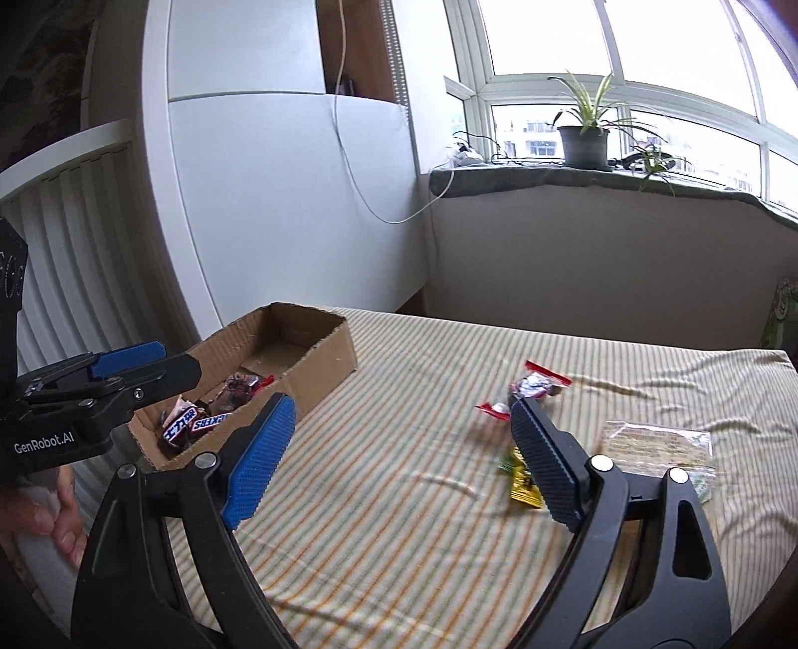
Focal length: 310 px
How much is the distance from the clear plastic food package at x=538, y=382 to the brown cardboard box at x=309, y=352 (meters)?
~0.210 metres.
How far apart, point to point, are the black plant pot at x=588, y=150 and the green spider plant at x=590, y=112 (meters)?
~0.107 metres.
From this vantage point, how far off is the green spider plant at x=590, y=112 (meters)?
~0.521 metres.
